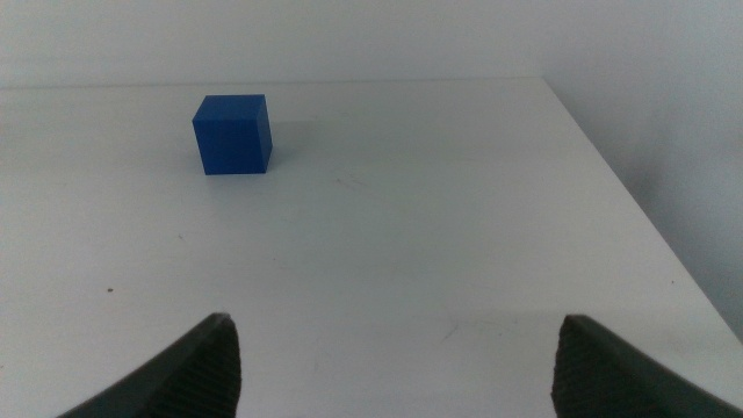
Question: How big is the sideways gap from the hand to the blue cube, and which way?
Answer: 12.1 cm left

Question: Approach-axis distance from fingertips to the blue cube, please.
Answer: 32.5 cm

